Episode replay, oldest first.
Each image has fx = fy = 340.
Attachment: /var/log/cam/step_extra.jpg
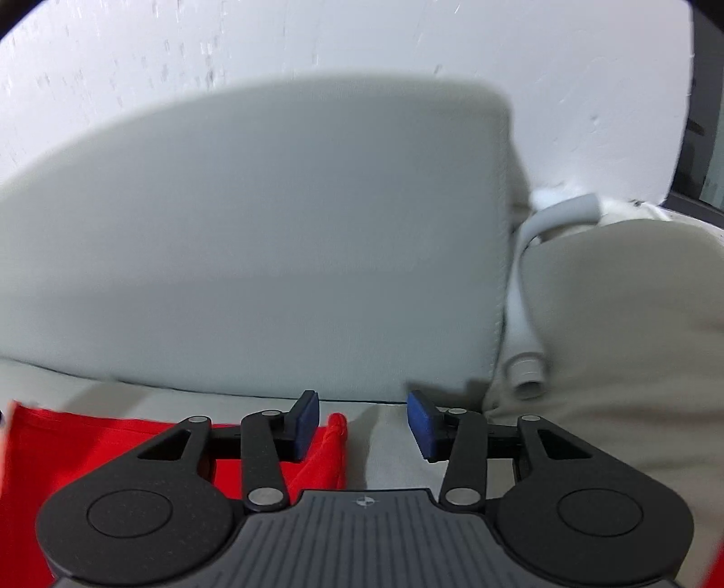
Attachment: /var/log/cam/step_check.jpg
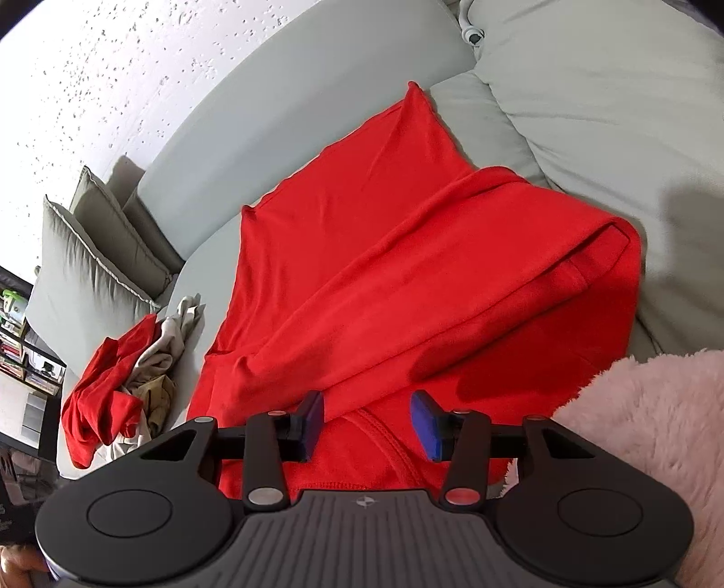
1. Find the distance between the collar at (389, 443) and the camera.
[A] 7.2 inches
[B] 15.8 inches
A
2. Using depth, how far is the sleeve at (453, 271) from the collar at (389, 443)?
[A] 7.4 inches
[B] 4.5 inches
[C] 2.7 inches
B
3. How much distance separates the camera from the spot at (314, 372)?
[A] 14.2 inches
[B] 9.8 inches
B
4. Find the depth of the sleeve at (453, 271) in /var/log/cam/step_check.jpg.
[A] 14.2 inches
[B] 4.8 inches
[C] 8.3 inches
C
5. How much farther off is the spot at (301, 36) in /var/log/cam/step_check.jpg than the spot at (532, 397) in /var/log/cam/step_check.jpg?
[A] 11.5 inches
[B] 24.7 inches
A
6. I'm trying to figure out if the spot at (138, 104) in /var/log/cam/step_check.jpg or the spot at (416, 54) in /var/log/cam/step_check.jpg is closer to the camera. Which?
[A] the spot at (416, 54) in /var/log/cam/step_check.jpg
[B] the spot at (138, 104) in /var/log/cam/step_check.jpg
A
